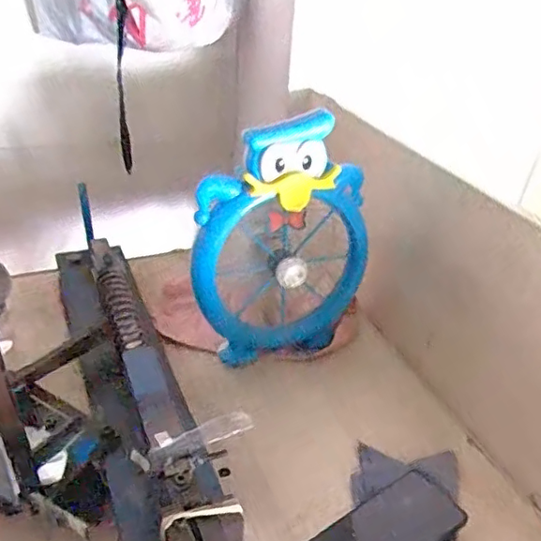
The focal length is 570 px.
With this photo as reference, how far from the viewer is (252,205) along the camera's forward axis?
2.213ft

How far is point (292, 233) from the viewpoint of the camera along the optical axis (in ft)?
2.357

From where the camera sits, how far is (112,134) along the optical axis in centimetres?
130.6

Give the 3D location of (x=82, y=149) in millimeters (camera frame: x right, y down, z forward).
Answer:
(-418, -263, 1319)

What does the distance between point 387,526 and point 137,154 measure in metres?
1.126

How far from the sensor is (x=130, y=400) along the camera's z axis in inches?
27.28

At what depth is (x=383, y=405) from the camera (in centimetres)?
71.6

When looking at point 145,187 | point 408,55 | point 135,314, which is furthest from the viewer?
point 145,187

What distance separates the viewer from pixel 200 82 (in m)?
1.273

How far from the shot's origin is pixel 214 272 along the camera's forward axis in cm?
69.7

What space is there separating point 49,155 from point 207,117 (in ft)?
1.204

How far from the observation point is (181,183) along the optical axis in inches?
61.69

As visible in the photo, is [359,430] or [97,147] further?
[97,147]

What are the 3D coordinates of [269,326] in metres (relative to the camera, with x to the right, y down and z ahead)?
(-0.001, 0.078, 0.774)

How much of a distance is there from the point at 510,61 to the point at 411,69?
327 mm

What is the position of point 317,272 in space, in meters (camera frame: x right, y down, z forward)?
(0.071, 0.006, 0.871)

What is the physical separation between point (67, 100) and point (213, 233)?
0.703m

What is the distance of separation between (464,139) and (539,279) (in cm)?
108.5

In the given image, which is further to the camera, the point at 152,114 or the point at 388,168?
the point at 152,114

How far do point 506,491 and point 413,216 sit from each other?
347 mm

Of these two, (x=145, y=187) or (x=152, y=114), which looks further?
(x=145, y=187)

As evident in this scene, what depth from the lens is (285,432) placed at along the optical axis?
0.688 m

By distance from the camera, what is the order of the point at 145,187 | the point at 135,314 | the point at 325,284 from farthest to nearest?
the point at 145,187 > the point at 325,284 > the point at 135,314
